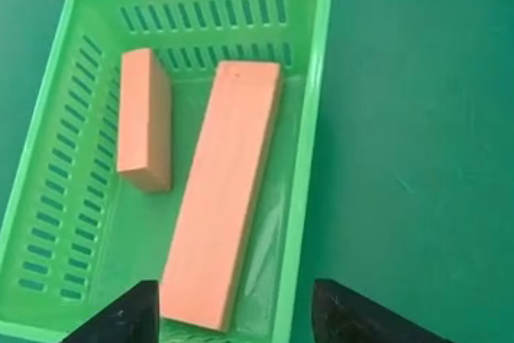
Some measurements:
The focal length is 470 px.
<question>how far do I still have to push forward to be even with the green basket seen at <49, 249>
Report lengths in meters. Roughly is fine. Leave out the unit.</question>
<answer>0.09</answer>
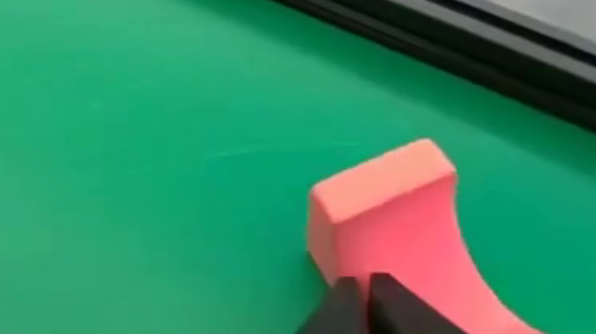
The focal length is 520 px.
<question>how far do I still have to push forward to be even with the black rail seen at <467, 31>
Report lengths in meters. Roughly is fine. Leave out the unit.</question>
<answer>0.06</answer>
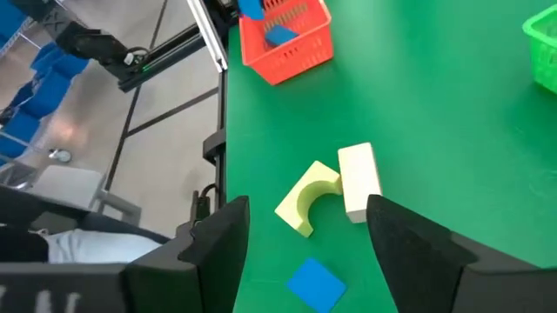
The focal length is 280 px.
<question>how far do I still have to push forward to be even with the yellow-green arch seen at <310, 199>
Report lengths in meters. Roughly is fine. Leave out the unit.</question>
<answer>0.13</answer>
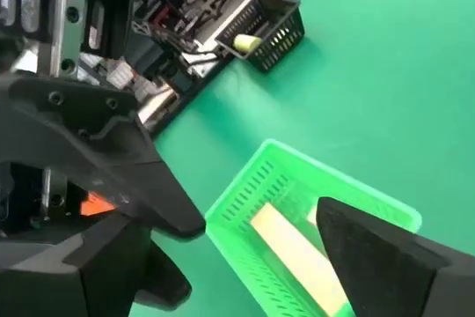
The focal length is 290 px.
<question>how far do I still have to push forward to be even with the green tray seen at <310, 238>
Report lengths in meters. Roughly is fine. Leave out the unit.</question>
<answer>0.12</answer>
